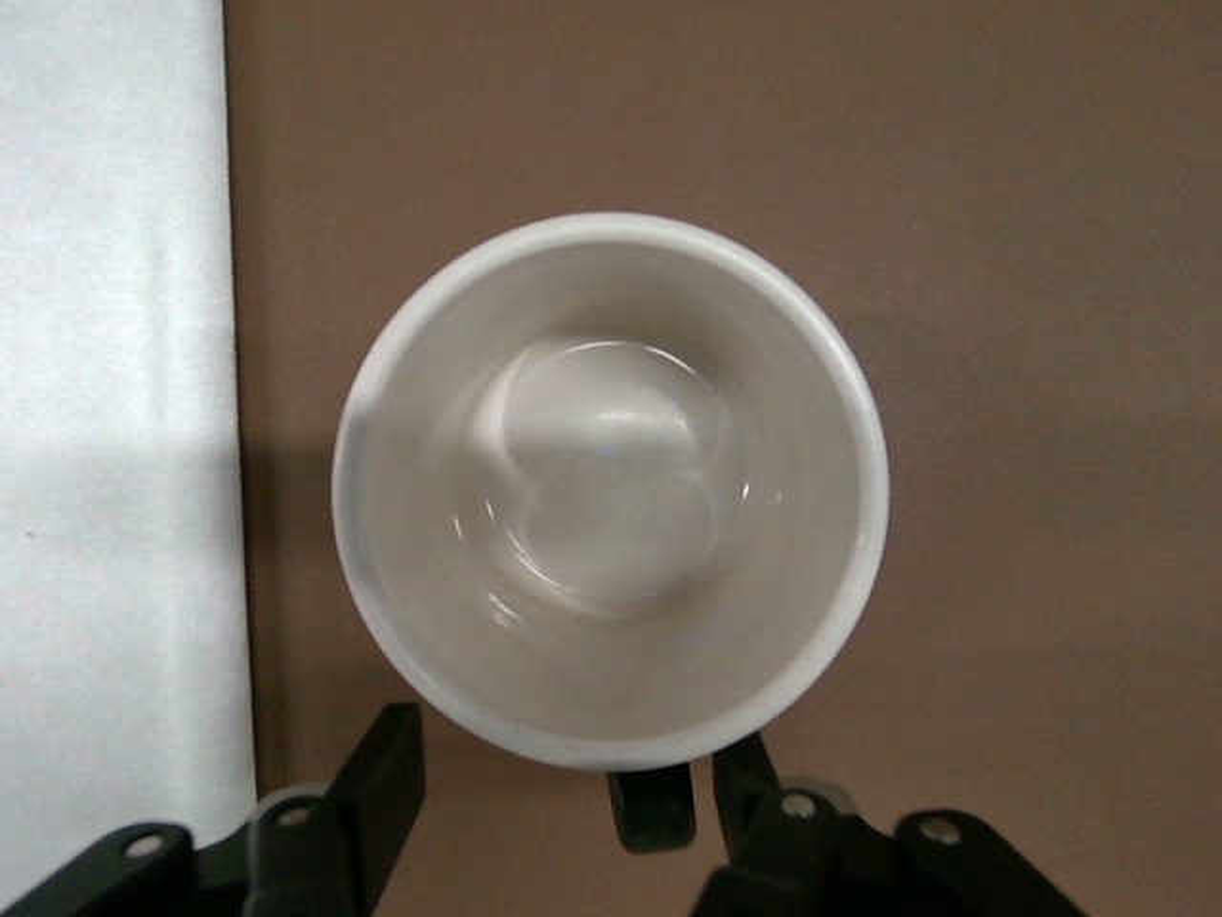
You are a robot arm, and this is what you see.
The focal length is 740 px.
Can the hand, opened 20 centimetres, get around the cup? Reply YES or NO. -> YES
Say the depth of the cup. Roughly is fine. Say it as you would aloud. -> twenty-one centimetres
